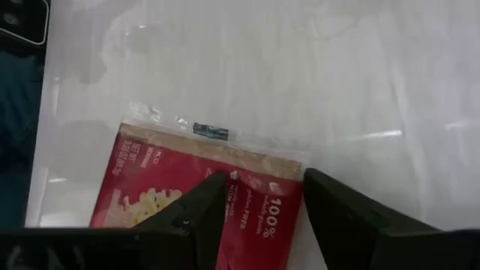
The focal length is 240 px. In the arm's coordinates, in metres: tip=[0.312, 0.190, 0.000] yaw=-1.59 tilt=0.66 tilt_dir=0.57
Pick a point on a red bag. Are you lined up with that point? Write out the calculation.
Red bag: at (247, 217)
Spot straight below the gripper: (264, 177)
Gap right in the picture ≈ -0.004 m
Gap up in the picture ≈ -0.016 m
Picture right, in the arm's axes = (cos(yaw), sin(yaw)) = (cos(-1.59), sin(-1.59)) = (-0.019, -1.000)
Picture up, in the arm's axes = (-sin(yaw), cos(yaw)) = (1.000, -0.019)
Move = gap right * picture right + gap up * picture up = -0.004 * (-0.019, -1.000) + (-0.016) * (1.000, -0.019) = (-0.016, 0.004) m
Target = tip + move = (0.312, 0.190) + (-0.016, 0.004) = (0.296, 0.194) m
Distance to move = sqrt((-0.016)^2 + 0.004^2) = 0.016 m
Lined up (within 0.02 m)? 0.016 < 0.02, so yes
